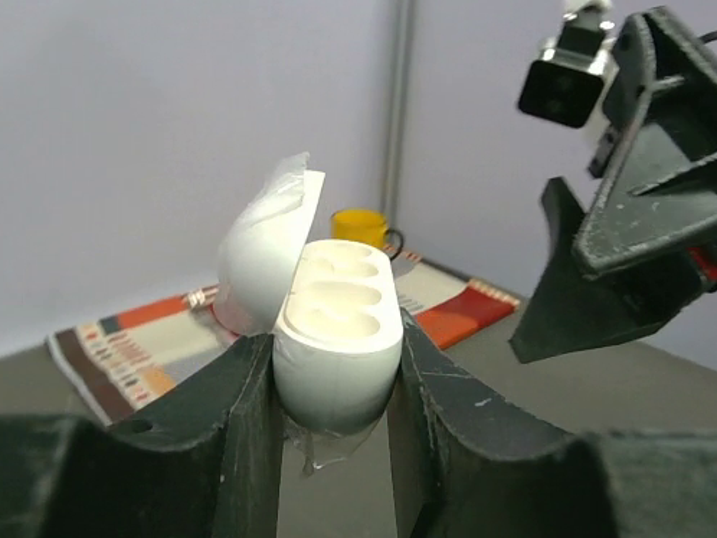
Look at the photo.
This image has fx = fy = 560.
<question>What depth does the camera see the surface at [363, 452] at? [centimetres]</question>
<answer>Its depth is about 55 centimetres.</answer>
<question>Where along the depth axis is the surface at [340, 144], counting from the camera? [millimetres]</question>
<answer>981 millimetres, roughly.</answer>
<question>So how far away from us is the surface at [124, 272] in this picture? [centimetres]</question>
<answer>Somewhere near 76 centimetres.</answer>
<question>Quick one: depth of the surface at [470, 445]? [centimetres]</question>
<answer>6 centimetres or so.</answer>
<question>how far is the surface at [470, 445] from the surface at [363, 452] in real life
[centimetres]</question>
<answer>Around 51 centimetres.</answer>
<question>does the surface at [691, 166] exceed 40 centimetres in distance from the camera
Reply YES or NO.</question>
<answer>NO</answer>
